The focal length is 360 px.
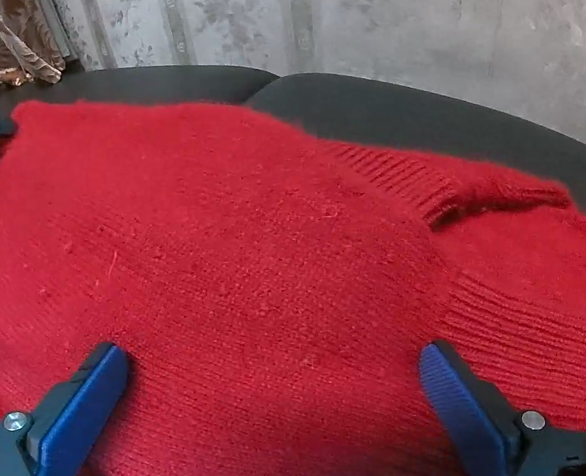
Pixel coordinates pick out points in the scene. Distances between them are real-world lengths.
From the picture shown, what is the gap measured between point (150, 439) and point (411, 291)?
96 millimetres

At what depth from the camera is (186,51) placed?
38.3 cm

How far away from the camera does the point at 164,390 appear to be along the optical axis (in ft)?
0.322

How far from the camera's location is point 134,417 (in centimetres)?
9.1

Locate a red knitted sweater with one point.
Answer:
[248,250]

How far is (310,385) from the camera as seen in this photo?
0.326ft

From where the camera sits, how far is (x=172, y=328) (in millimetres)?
110

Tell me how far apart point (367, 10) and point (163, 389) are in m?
0.321

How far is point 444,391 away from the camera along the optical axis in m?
0.085

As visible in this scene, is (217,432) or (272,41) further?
(272,41)

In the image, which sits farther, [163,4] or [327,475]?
[163,4]

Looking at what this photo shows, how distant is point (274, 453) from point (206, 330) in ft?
0.148

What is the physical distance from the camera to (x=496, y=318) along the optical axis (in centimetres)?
10.9

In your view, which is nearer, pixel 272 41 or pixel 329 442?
pixel 329 442

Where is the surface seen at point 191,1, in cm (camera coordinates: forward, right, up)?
(32.9, -11.2, 27.1)

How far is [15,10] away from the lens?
33.8 cm

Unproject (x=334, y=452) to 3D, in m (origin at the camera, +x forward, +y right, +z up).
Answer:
(0.086, 0.012, -0.060)
